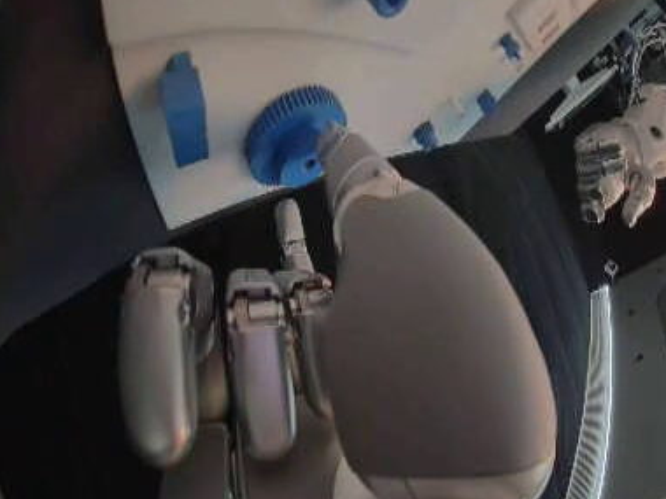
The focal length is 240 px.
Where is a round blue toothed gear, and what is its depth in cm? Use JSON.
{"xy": [291, 133], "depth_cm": 10.9}
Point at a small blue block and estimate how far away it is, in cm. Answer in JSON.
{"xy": [184, 105], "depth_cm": 5.1}
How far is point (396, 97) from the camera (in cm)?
15.5
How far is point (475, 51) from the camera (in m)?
0.150
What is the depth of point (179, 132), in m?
0.055
